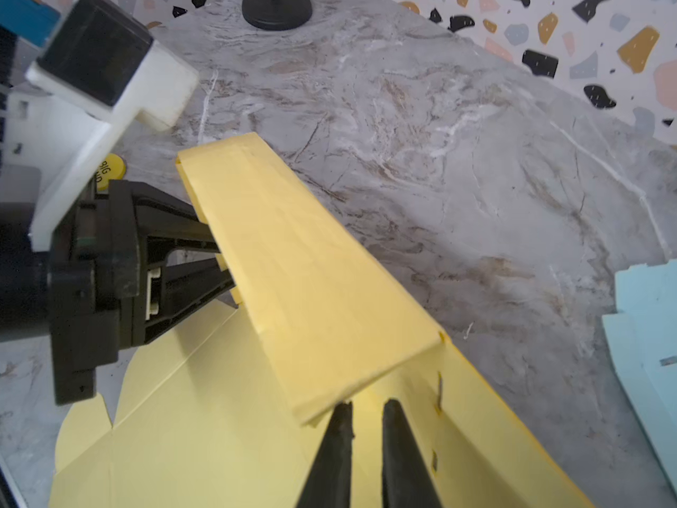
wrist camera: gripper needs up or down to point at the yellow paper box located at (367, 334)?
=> up
